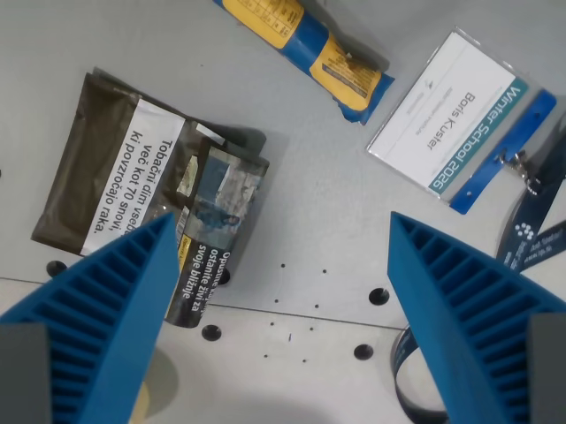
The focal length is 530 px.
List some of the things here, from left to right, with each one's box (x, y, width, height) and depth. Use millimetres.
blue yellow snack package: [214, 0, 180, 125], 364 mm
dark blue lanyard: [496, 136, 70, 136], 436 mm

